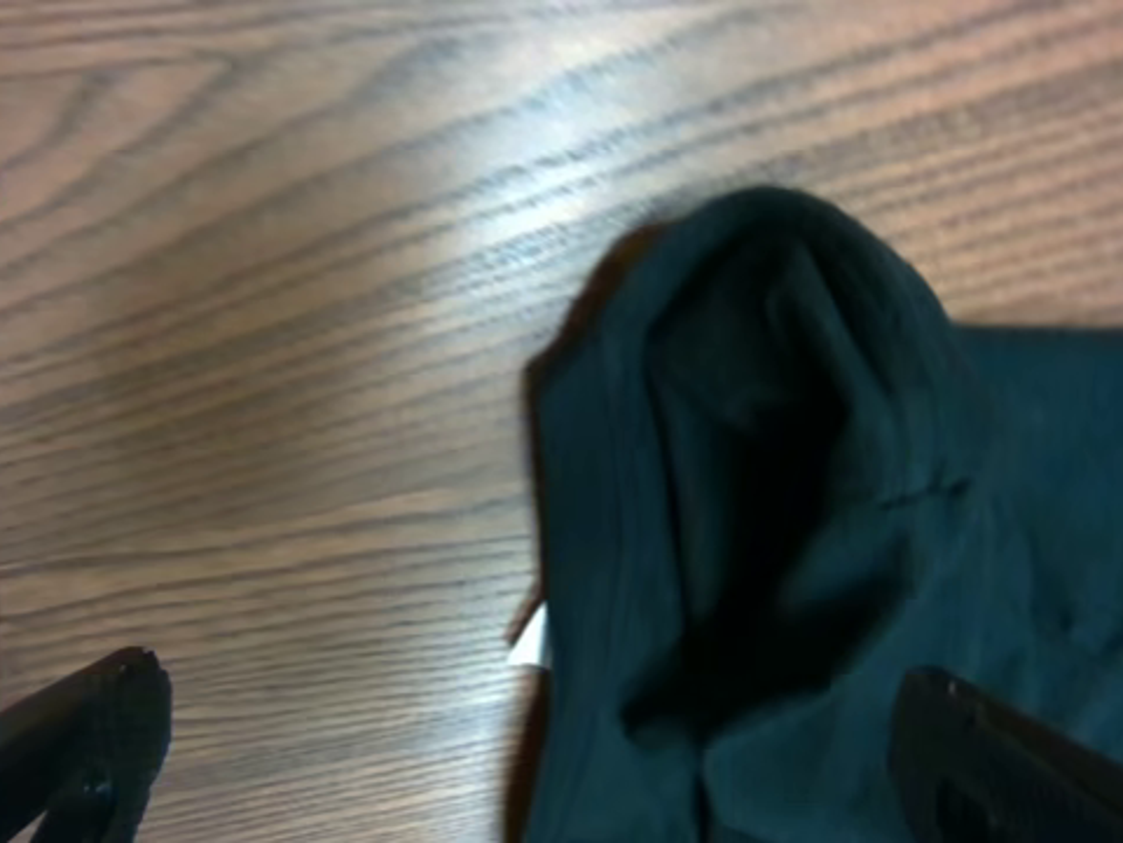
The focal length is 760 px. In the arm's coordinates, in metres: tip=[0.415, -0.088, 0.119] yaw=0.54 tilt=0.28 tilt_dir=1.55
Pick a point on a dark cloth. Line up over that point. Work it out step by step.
Dark cloth: pixel (901, 441)
Spot straight below the gripper: (465, 445)
Error right in the picture ≈ 0.090 m
Error up in the picture ≈ 0.015 m
Picture right, in the arm's axes = (cos(yaw), sin(yaw)) = (cos(0.54), sin(0.54)) = (0.858, 0.514)
Picture up, in the arm's axes = (-sin(yaw), cos(yaw)) = (-0.514, 0.858)
Move = error right × picture right + error up × picture up = 0.090 × (0.858, 0.514) + 0.015 × (-0.514, 0.858) = (0.070, 0.059) m
Goal = tip + move = (0.415, -0.088) + (0.070, 0.059) = (0.485, -0.029) m
Length of the move = √(0.070² + 0.059²) = 0.092 m
Lined up before the move (within 0.02 m)? 0.092 ≥ 0.02, so no
